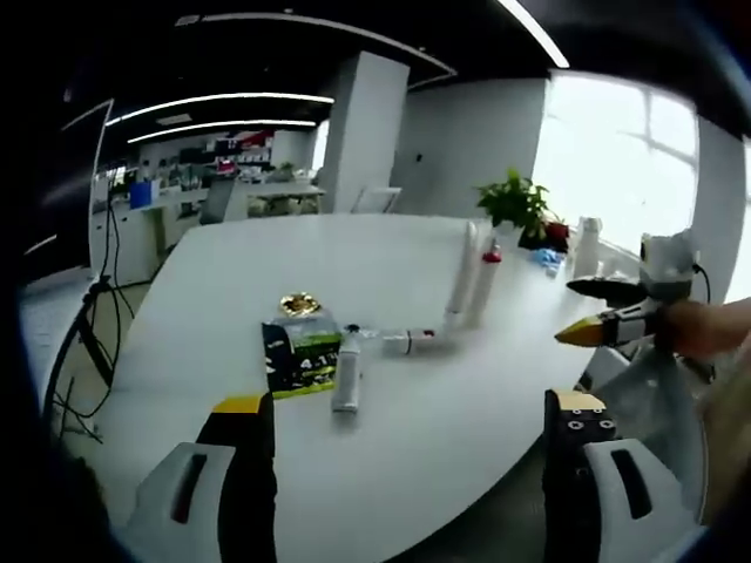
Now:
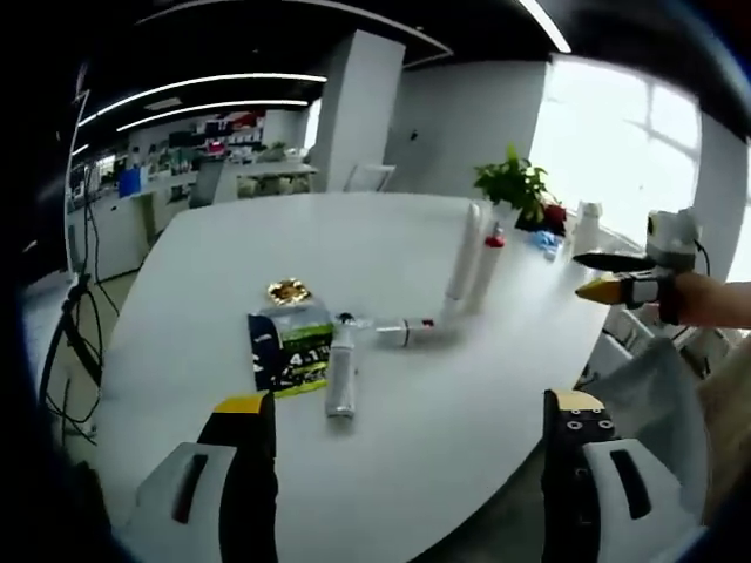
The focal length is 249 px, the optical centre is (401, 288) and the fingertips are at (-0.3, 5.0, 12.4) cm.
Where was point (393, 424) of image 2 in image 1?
[395, 422]
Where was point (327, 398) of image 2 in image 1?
[334, 395]
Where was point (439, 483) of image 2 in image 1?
[437, 478]
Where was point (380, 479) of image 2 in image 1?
[380, 472]
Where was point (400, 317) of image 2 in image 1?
[404, 328]
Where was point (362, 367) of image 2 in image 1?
[367, 371]
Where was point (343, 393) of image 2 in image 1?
[349, 391]
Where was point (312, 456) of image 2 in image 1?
[317, 452]
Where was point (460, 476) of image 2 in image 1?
[457, 472]
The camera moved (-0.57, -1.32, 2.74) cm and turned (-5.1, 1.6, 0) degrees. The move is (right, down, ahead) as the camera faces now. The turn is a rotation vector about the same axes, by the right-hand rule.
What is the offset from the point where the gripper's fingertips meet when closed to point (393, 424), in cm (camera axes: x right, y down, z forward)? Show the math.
Match in image 1: (395, 422)
Lens distortion: large, but it mostly cancels out here
With the camera's turn undone = (395, 422) rotated by (5.1, -1.6, 0) degrees = (388, 395)
Parallax in y = 395 - 424 = -29 px
Pixels from centre = 395 - 288 = 107 px
Depth = (focal length · move down - pixels from centre · move ahead) / parallax = (249 · (-1.32) - 107 · 2.74) / (-29) = (-328.68 - 293.18) / (-29) = -621.86 / (-29) = 21.4 cm
Right of the camera ≈ -0.7 cm
Down from the camera ≈ 13.0 cm
Offset = (right, down, depth) - fingertips = (-0.7, 13.0, 21.4) - (-0.3, 5.0, 12.4) = (-0.4, 8.0, 9.0) cm
Between the fingers? no
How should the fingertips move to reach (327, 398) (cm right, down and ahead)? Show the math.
Match in image 1: (334, 395)
Lens distortion: small
With the camera's turn undone = (334, 395) rotated by (5.1, -1.6, 0) degrees = (329, 370)
Parallax in y = 370 - 398 = -28 px
Pixels from centre = 370 - 288 = 82 px
Depth = (focal length · move down - pixels from centre · move ahead) / parallax = (249 · (-1.32) - 82 · 2.74) / (-28) = (-328.68 - 224.68) / (-28) = -553.36 / (-28) = 19.8 cm
Right of the camera ≈ -6.5 cm
Down from the camera ≈ 9.7 cm
Offset = (right, down, depth) - fingertips = (-6.5, 9.7, 19.8) - (-0.3, 5.0, 12.4) = (-6.2, 4.7, 7.4) cm
Between the fingers? no
